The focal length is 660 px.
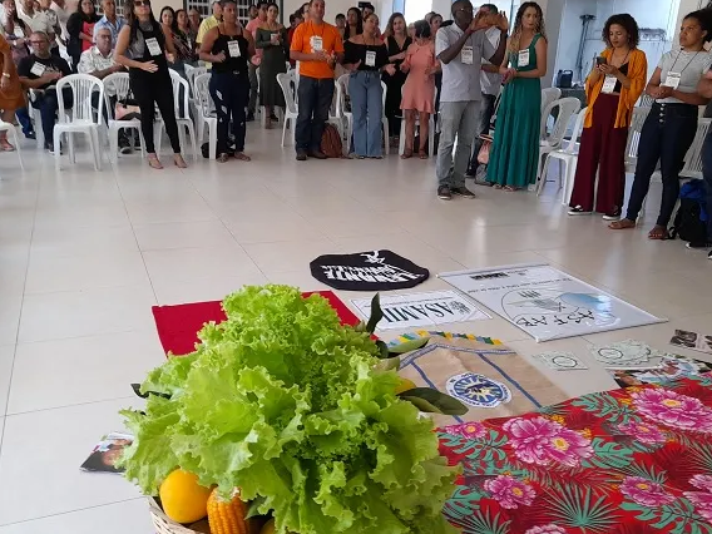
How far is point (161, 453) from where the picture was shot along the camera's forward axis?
0.82 metres

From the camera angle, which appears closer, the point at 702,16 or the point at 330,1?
the point at 702,16

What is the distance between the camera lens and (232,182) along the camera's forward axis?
5.49m

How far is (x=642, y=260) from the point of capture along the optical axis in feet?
13.0

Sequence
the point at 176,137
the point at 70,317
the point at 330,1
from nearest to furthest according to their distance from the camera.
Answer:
the point at 70,317 → the point at 176,137 → the point at 330,1

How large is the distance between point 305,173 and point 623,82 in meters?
2.79

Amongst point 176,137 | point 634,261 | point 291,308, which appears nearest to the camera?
point 291,308

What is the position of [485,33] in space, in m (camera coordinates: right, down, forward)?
(1.01, -1.83, 5.11)

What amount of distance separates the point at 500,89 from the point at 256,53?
11.6 ft

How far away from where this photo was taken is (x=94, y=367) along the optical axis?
2.42 m

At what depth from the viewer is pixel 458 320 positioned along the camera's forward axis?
297 centimetres

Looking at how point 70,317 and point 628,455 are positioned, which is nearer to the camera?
point 628,455

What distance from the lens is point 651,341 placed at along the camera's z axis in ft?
9.29

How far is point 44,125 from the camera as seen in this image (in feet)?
21.8

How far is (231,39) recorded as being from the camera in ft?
19.7

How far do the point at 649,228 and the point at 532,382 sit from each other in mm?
2716

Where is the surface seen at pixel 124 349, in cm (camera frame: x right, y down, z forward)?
(-89, 32, 256)

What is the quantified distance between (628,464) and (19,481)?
1.56 metres

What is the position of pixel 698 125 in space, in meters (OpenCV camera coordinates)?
(2.49, -1.02, 4.73)

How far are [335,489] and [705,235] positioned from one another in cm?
417

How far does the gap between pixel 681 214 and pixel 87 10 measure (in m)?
7.57

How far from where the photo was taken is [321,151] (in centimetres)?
683

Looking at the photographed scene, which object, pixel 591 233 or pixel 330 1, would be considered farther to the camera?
pixel 330 1
